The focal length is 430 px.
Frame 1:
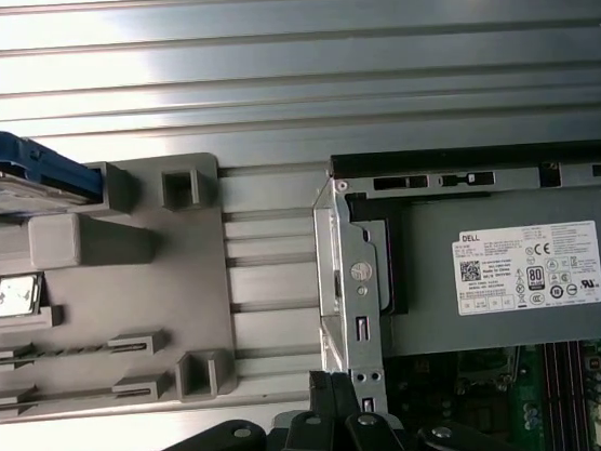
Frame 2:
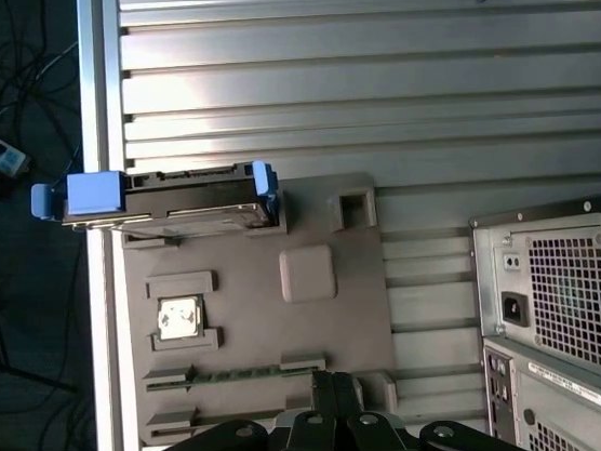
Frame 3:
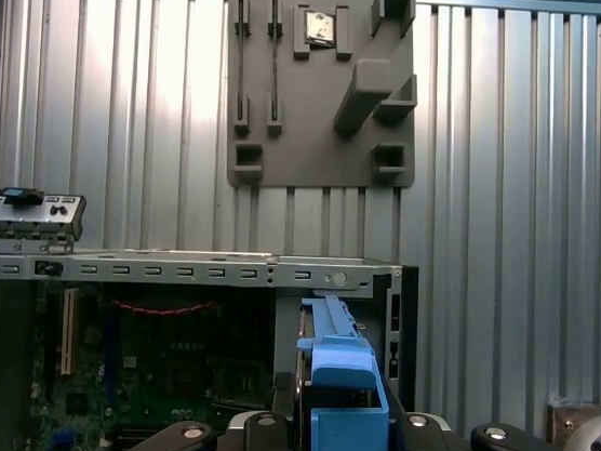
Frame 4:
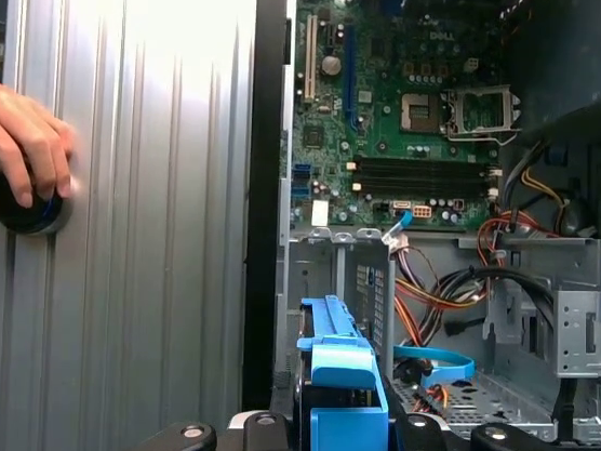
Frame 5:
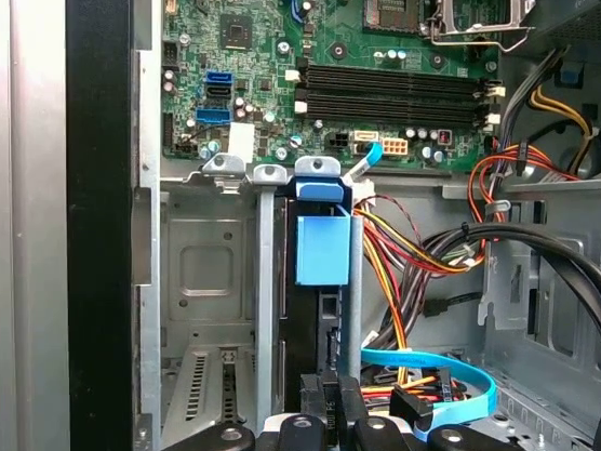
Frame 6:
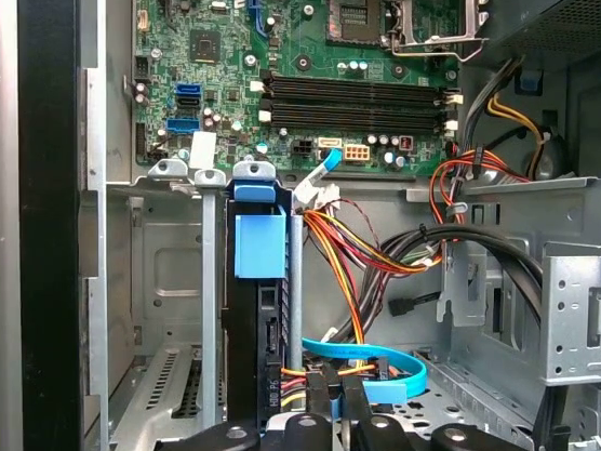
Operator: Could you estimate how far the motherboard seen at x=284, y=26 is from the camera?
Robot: 31.5 centimetres
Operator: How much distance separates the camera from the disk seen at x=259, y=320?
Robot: 18.1 centimetres
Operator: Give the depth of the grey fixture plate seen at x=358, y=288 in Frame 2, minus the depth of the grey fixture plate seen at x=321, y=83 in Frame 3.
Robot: -11.2 centimetres
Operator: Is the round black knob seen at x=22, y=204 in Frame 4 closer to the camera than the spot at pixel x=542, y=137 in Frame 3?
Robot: yes
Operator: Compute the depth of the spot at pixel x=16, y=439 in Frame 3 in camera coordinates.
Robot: 41.8 centimetres
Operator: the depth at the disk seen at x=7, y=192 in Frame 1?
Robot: 26.2 centimetres
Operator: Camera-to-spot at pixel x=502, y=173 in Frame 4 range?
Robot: 45.4 centimetres
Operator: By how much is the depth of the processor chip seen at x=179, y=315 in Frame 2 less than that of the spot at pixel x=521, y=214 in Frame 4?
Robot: 6.4 centimetres
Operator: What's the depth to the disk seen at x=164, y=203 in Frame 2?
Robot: 21.5 centimetres
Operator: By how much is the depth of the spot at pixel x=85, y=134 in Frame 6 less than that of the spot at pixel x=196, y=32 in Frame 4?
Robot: 29.6 centimetres
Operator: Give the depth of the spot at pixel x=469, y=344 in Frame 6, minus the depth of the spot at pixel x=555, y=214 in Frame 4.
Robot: -13.4 centimetres
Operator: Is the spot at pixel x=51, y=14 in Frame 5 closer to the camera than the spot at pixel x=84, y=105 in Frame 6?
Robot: no
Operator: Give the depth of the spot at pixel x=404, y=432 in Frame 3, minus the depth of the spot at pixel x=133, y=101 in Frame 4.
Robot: -33.7 centimetres
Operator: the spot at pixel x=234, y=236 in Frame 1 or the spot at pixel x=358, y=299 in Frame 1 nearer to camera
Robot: the spot at pixel x=358, y=299 in Frame 1
